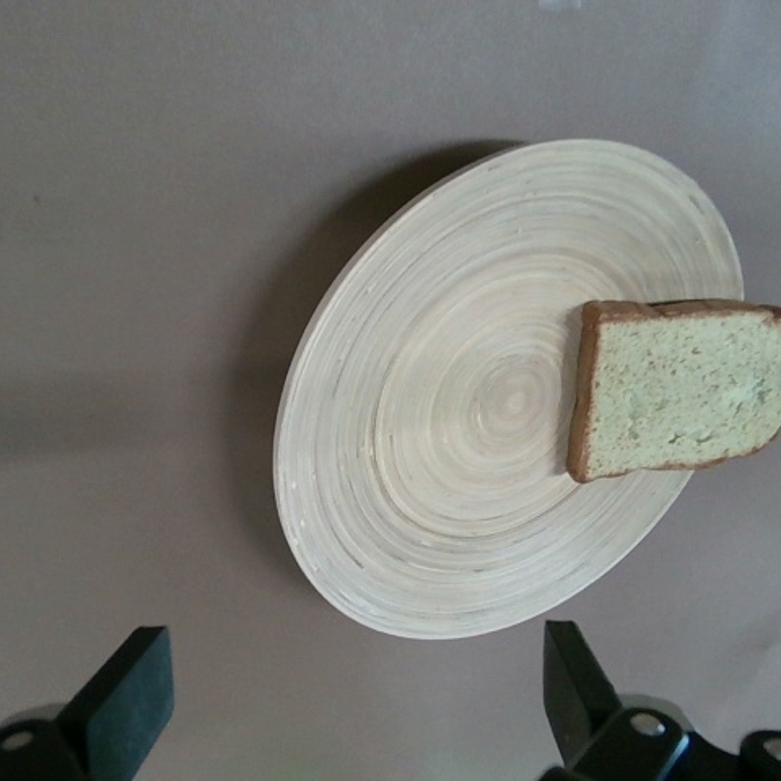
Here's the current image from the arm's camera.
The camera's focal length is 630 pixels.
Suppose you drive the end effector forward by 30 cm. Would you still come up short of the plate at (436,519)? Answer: No.
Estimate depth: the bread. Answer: 38.0 cm.
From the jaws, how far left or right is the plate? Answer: Right 3.2 cm.
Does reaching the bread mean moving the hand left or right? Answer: Right.
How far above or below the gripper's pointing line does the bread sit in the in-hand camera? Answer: Up 5.2 cm.
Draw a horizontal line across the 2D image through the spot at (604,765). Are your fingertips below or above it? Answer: Above.
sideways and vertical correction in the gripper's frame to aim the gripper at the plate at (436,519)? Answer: Right 3.2 cm / down 3.2 cm.
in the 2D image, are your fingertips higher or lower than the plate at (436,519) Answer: Lower.
